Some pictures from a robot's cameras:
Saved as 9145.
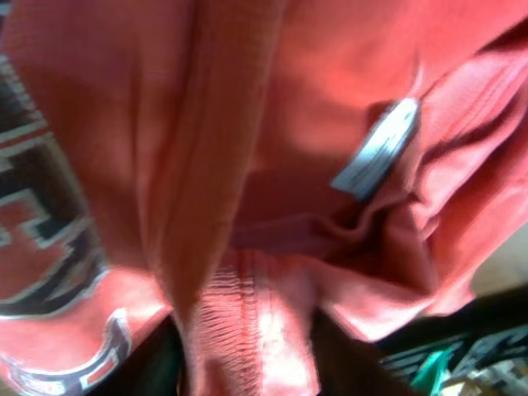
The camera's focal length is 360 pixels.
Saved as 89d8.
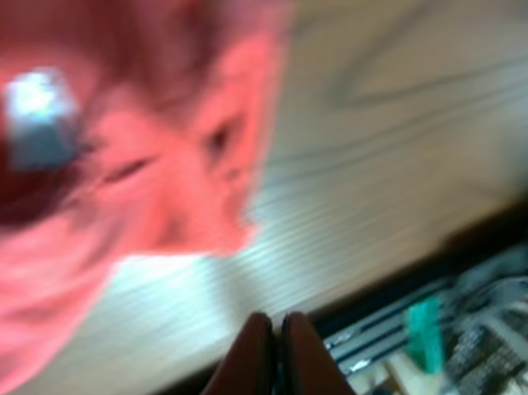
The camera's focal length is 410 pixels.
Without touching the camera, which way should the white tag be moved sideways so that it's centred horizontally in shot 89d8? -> Right.
